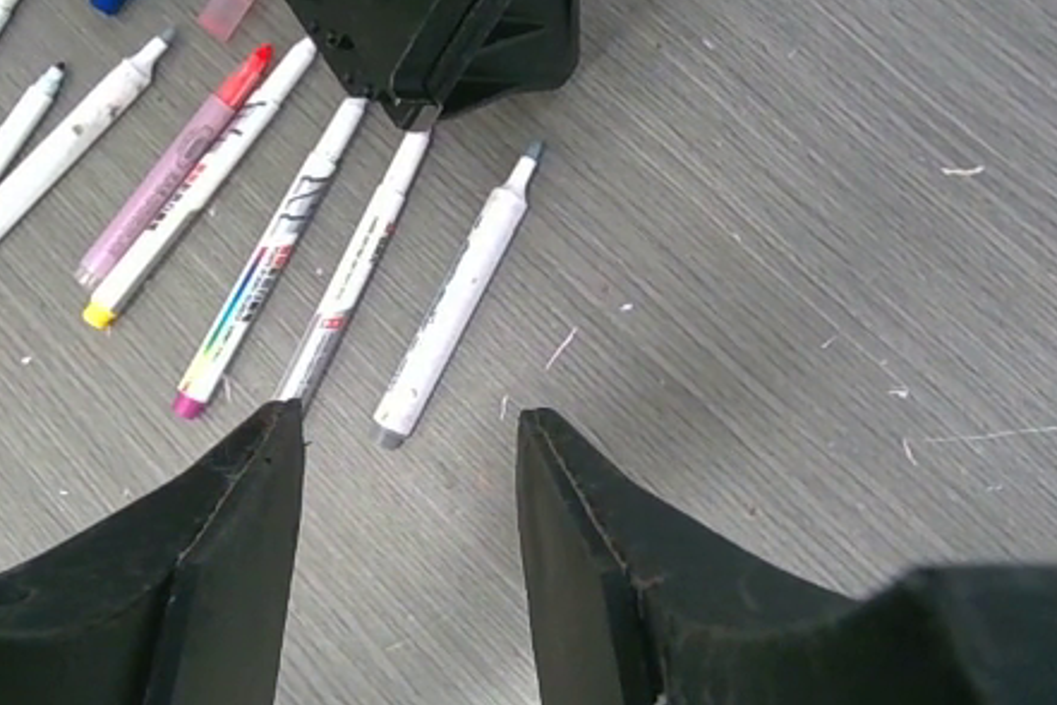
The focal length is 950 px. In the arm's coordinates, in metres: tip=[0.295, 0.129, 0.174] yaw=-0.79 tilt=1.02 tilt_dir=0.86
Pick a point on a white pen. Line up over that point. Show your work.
White pen: pixel (447, 320)
Spot straight below the gripper: (480, 438)
Error right in the picture ≈ -0.010 m
Error up in the picture ≈ 0.038 m
Picture right, in the arm's axes = (cos(yaw), sin(yaw)) = (cos(-0.79), sin(-0.79)) = (0.704, -0.710)
Picture up, in the arm's axes = (-sin(yaw), cos(yaw)) = (0.710, 0.704)
Move = error right × picture right + error up × picture up = -0.010 × (0.704, -0.710) + 0.038 × (0.710, 0.704) = (0.020, 0.034) m
Goal = tip + move = (0.295, 0.129) + (0.020, 0.034) = (0.315, 0.163) m
Distance to move = √(0.020² + 0.034²) = 0.039 m
Lined up before moving (within 0.02 m)? 0.039 ≥ 0.02, so no
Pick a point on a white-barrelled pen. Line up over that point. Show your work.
White-barrelled pen: pixel (27, 116)
Spot straight below the gripper: (480, 438)
Error right in the picture ≈ -0.162 m
Error up in the picture ≈ 0.115 m
Picture right, in the arm's axes = (cos(yaw), sin(yaw)) = (cos(-0.79), sin(-0.79)) = (0.704, -0.710)
Picture up, in the arm's axes = (-sin(yaw), cos(yaw)) = (0.710, 0.704)
Move = error right × picture right + error up × picture up = -0.162 × (0.704, -0.710) + 0.115 × (0.710, 0.704) = (-0.032, 0.196) m
Goal = tip + move = (0.295, 0.129) + (-0.032, 0.196) = (0.263, 0.325) m
Distance to move = √((-0.032)² + 0.196²) = 0.199 m
Lined up before moving (within 0.02 m)? 0.199 ≥ 0.02, so no
